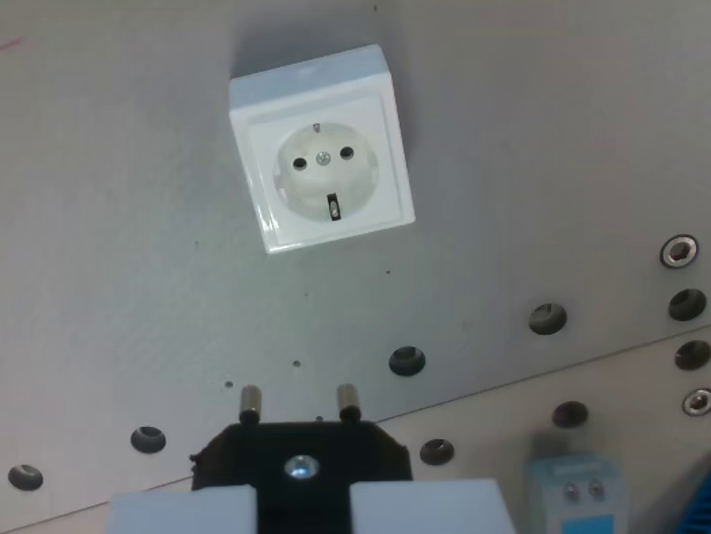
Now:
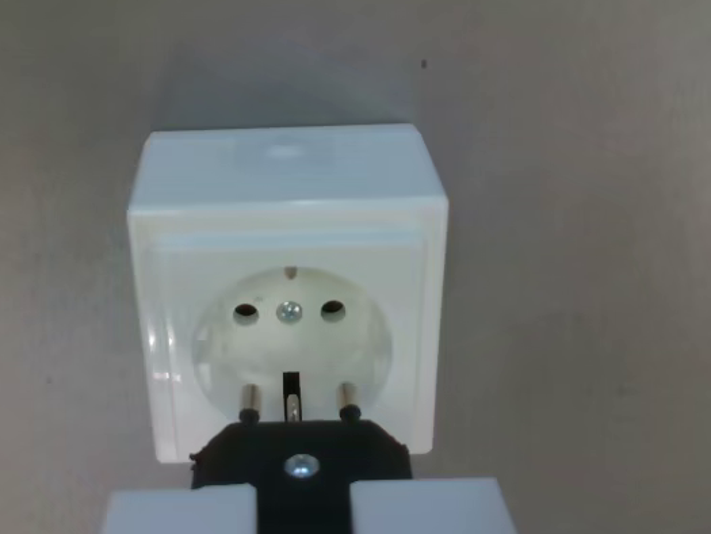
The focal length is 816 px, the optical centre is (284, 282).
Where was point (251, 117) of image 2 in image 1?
[285, 58]
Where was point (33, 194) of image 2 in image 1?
[172, 128]
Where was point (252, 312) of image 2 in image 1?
[303, 163]
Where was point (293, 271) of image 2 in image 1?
[317, 127]
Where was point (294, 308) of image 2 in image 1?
[325, 156]
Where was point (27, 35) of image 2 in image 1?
[157, 38]
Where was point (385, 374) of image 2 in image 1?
[378, 177]
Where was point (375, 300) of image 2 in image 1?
[364, 135]
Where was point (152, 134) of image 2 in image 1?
[232, 80]
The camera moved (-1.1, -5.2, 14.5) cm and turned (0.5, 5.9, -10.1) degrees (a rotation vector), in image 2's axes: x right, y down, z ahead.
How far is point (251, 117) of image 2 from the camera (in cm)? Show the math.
Match in image 1: (285, 58)
Lens distortion: small
Without the rotation = (285, 58) rotated by (-0.5, -5.9, 10.1) degrees = (240, 61)
Shift in y = 61 − 117 = -56 px
Pixels from centre = 61 − 282 = -221 px
Depth = (focal length × move down − pixels from centre × move ahead) / shift = (816 × (-5.2) − (-221) × 14.5) / (-56) = (-4243.2 − (-3204.5)) / (-56) = -1038.7 / (-56) = 18.5 cm
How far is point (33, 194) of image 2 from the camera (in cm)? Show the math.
Match in image 1: (172, 128)
Lens distortion: small
Without the rotation = (172, 128) rotated by (-0.5, -5.9, 10.1) degrees = (114, 108)
Shift in y = 108 − 194 = -86 px
Pixels from centre = 108 − 282 = -174 px
Depth = (focal length × move down − pixels from centre × move ahead) / shift = (816 × (-5.2) − (-174) × 14.5) / (-86) = (-4243.2 − (-2523)) / (-86) = -1720.2 / (-86) = 20.0 cm
